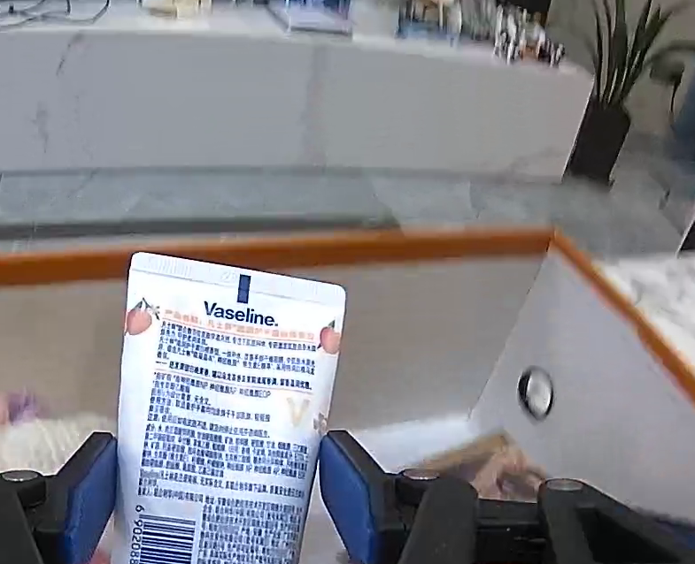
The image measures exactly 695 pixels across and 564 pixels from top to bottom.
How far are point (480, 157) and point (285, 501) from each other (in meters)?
1.476

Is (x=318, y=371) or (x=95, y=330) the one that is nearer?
(x=318, y=371)

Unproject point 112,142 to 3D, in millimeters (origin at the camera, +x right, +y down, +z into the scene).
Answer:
(-437, -268, 1186)

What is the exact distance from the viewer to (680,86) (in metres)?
1.993

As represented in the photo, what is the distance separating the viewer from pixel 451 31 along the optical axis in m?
1.427

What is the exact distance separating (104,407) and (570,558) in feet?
0.595

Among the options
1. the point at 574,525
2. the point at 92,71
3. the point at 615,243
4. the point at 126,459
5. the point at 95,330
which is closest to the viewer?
the point at 574,525

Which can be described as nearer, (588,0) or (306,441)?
(306,441)

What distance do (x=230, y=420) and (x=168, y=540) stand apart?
1.12 inches

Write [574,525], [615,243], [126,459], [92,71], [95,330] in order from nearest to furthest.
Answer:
[574,525] → [126,459] → [95,330] → [92,71] → [615,243]

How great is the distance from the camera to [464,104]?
142.8 cm

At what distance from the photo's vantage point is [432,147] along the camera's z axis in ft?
4.804

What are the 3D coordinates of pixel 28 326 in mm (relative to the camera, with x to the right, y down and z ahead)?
(-98, 14, 188)

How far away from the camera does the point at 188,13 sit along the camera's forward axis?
3.929ft

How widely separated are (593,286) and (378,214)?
1.082 meters

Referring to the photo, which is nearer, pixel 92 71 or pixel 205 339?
pixel 205 339

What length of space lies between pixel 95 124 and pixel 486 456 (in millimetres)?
1117

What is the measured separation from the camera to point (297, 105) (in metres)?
1.287

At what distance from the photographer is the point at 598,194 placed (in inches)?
66.47

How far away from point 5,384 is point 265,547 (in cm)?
11.9

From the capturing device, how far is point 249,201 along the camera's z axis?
1242mm

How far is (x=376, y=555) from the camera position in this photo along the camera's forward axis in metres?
0.100

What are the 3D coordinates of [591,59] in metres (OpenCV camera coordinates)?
(0.680, -0.595, 1.653)
